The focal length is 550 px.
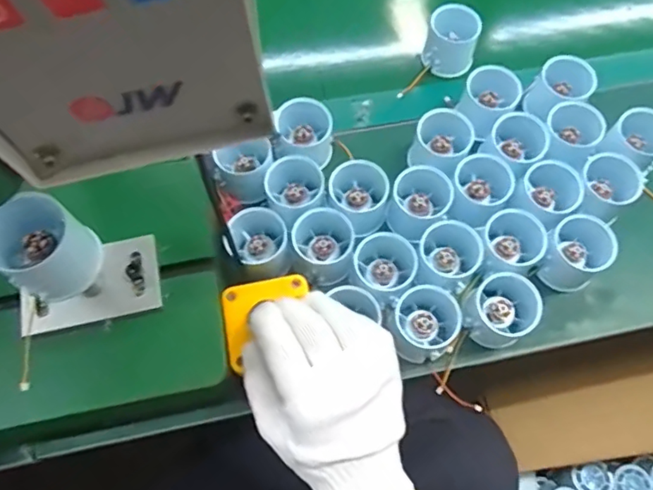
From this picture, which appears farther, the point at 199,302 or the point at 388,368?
the point at 199,302

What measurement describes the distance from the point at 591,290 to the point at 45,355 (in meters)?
0.451

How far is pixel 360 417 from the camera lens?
361mm

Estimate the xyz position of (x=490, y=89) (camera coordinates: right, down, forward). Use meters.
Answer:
(0.159, -0.151, 0.524)

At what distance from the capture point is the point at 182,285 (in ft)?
1.381

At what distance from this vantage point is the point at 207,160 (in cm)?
48.7

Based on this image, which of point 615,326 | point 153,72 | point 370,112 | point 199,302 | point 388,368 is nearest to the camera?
point 153,72

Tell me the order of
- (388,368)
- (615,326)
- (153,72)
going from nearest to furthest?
(153,72)
(388,368)
(615,326)

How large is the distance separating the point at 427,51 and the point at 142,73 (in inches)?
18.64

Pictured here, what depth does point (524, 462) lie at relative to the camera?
0.713 metres

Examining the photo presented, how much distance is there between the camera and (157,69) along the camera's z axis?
0.510ft

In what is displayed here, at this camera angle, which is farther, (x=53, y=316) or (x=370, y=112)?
(x=370, y=112)

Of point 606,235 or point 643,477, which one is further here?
point 643,477

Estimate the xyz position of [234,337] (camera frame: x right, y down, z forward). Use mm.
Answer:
(-69, 69, 409)

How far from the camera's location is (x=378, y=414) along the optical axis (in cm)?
37.3

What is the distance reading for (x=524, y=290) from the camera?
0.465 metres

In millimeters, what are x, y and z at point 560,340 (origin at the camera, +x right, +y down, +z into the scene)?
(204, 83, 470)

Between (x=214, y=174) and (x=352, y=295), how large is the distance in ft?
0.556

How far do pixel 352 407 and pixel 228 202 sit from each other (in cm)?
24.5

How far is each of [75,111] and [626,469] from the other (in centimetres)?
86.9

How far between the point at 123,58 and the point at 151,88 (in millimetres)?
15

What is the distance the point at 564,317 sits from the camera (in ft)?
1.565
